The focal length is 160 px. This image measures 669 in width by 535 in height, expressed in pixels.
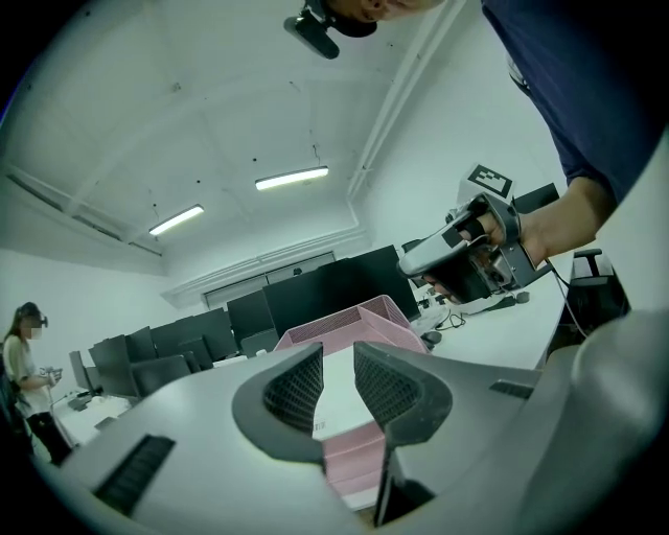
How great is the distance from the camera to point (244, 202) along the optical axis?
291.6cm

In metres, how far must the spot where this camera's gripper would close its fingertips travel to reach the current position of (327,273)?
0.45

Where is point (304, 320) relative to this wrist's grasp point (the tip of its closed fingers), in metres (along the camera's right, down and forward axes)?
(-0.111, 0.126, 0.403)

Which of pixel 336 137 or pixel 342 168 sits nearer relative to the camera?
pixel 336 137

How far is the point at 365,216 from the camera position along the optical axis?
3.71 metres

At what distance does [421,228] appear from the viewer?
227.0 centimetres

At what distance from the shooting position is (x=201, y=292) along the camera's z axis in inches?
119.68

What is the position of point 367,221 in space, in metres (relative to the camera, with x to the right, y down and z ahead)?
(0.779, -1.126, 3.701)

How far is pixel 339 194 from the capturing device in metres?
3.69

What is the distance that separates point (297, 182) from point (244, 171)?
3.629 feet

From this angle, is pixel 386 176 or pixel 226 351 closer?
pixel 226 351

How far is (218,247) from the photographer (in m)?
3.10

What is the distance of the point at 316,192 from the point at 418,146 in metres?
2.40

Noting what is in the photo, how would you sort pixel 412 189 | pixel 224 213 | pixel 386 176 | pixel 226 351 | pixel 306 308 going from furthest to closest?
pixel 224 213 > pixel 386 176 > pixel 412 189 > pixel 226 351 > pixel 306 308

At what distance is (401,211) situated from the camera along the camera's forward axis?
2536 mm

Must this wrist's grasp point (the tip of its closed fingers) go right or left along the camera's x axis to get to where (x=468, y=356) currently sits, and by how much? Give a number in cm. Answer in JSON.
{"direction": "right", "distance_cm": 40.3}

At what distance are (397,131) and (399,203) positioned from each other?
117.6 cm

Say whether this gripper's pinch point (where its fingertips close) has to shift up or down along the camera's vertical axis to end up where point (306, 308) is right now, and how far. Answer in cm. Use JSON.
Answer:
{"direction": "down", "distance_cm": 8.8}

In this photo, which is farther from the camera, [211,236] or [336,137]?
[211,236]

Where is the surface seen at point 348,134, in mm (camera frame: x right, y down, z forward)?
(226, -2259, 2204)

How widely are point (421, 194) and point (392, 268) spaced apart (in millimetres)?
2088

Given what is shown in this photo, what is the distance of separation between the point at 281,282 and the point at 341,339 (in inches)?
10.76

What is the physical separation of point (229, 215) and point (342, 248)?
2750 millimetres

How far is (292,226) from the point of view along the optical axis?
11.269ft

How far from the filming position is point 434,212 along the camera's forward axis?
1942 millimetres

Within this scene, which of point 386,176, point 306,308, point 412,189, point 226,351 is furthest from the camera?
point 386,176

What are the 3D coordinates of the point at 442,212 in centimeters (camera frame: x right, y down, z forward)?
(144.3, -73.7, 182.3)
